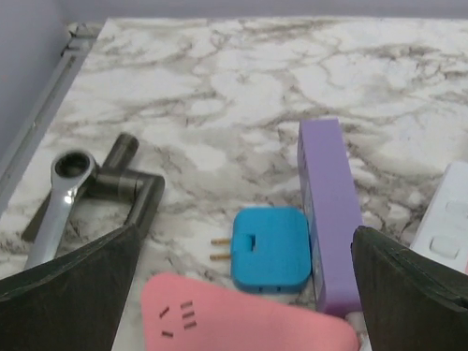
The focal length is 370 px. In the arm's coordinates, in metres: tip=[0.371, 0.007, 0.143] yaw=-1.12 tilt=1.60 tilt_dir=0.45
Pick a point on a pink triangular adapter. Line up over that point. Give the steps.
Pink triangular adapter: at (241, 346)
Spot straight below the gripper: (250, 317)
Gap right in the image ≈ -0.005 m
Gap up in the image ≈ -0.015 m
Image right, in the arm's axes = (cos(yaw), sin(yaw)) = (cos(-1.12), sin(-1.12)) = (0.436, -0.900)
Image up, in the arm's axes = (-sin(yaw), cos(yaw)) = (0.900, 0.436)
Move = gap right × image right + gap up × image up = -0.005 × (0.436, -0.900) + (-0.015) × (0.900, 0.436) = (-0.016, -0.002) m
Goal = tip + move = (0.371, 0.007) + (-0.016, -0.002) = (0.355, 0.005) m
Distance to move = √((-0.016)² + (-0.002)²) = 0.016 m
Lined up before moving (within 0.02 m)? 0.016 < 0.02, so yes
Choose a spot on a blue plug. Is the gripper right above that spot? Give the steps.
Blue plug: at (270, 249)
Spot straight below the gripper: (250, 317)
Gap right in the image ≈ 0.014 m
Gap up in the image ≈ 0.058 m
Image right, in the arm's axes = (cos(yaw), sin(yaw)) = (cos(-1.12), sin(-1.12)) = (0.436, -0.900)
Image up, in the arm's axes = (-sin(yaw), cos(yaw)) = (0.900, 0.436)
Move = gap right × image right + gap up × image up = 0.014 × (0.436, -0.900) + 0.058 × (0.900, 0.436) = (0.058, 0.013) m
Goal = tip + move = (0.371, 0.007) + (0.058, 0.013) = (0.429, 0.020) m
Distance to move = √(0.058² + 0.013²) = 0.059 m
Lined up (within 0.02 m)? 0.059 ≥ 0.02, so no
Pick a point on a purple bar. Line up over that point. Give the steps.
Purple bar: at (328, 208)
Spot straight below the gripper: (250, 317)
Gap right in the image ≈ 0.051 m
Gap up in the image ≈ 0.070 m
Image right, in the arm's axes = (cos(yaw), sin(yaw)) = (cos(-1.12), sin(-1.12)) = (0.436, -0.900)
Image up, in the arm's axes = (-sin(yaw), cos(yaw)) = (0.900, 0.436)
Move = gap right × image right + gap up × image up = 0.051 × (0.436, -0.900) + 0.070 × (0.900, 0.436) = (0.085, -0.015) m
Goal = tip + move = (0.371, 0.007) + (0.085, -0.015) = (0.456, -0.008) m
Distance to move = √(0.085² + (-0.015)²) = 0.086 m
Lined up before moving (within 0.02 m)? 0.086 ≥ 0.02, so no
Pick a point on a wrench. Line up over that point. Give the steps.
Wrench: at (61, 201)
Spot straight below the gripper: (250, 317)
Gap right in the image ≈ -0.141 m
Gap up in the image ≈ 0.087 m
Image right, in the arm's axes = (cos(yaw), sin(yaw)) = (cos(-1.12), sin(-1.12)) = (0.436, -0.900)
Image up, in the arm's axes = (-sin(yaw), cos(yaw)) = (0.900, 0.436)
Move = gap right × image right + gap up × image up = -0.141 × (0.436, -0.900) + 0.087 × (0.900, 0.436) = (0.017, 0.165) m
Goal = tip + move = (0.371, 0.007) + (0.017, 0.165) = (0.388, 0.172) m
Distance to move = √(0.017² + 0.165²) = 0.166 m
Lined up before moving (within 0.02 m)? 0.166 ≥ 0.02, so no
